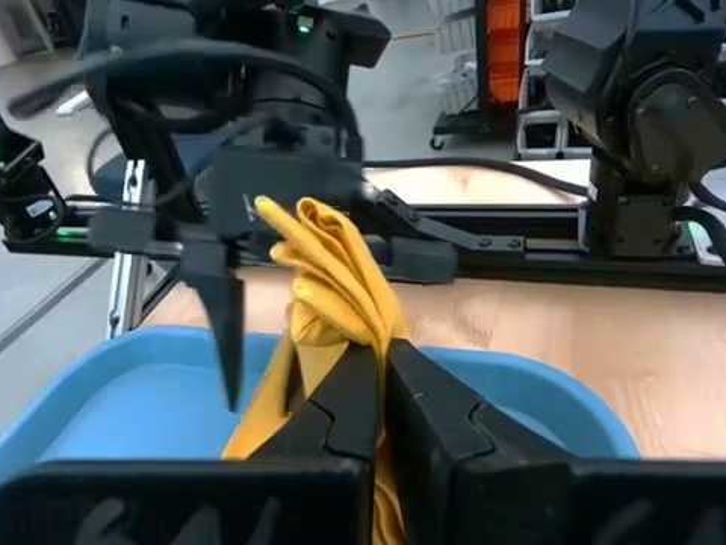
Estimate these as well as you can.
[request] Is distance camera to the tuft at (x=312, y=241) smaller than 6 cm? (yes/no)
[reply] no
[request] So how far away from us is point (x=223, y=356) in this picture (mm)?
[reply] 252
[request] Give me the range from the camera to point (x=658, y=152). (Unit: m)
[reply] 0.271
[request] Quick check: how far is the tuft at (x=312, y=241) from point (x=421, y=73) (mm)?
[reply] 3578
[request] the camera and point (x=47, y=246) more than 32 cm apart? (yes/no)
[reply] yes
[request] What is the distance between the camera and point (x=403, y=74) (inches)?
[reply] 136.2
